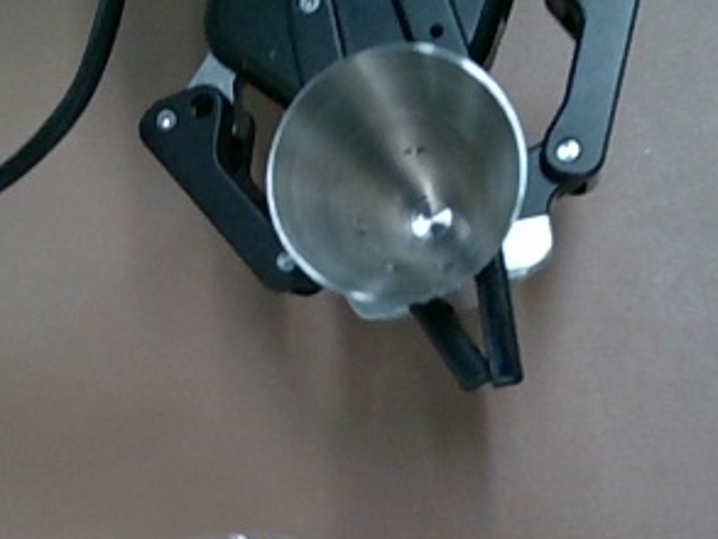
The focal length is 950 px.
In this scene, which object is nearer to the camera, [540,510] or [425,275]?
[425,275]

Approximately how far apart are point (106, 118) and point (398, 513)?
0.191 m

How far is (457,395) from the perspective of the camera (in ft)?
1.077

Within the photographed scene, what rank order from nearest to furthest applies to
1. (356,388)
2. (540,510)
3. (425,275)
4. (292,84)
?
(425,275) → (292,84) → (540,510) → (356,388)

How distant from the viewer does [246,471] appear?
34.1 centimetres

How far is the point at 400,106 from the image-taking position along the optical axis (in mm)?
186

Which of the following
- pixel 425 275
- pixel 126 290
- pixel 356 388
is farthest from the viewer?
pixel 126 290

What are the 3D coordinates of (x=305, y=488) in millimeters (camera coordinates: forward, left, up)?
(335, 20, -79)

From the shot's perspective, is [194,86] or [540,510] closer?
[194,86]

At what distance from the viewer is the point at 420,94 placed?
0.183 metres

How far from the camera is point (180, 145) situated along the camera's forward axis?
22.2cm

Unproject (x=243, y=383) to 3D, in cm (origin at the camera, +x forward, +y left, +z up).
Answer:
(34.7, 4.3, -4.2)

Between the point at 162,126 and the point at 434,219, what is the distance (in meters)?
0.072

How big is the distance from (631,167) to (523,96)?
0.045 meters

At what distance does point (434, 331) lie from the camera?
0.221 meters

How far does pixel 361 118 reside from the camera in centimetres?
18.7

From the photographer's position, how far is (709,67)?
32.7 centimetres

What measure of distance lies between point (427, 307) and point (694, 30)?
0.566 ft

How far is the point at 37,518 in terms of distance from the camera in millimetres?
358

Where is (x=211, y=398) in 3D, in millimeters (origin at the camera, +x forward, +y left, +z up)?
(349, 55, -48)

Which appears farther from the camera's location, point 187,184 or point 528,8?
point 528,8

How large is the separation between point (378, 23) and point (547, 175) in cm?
4.9
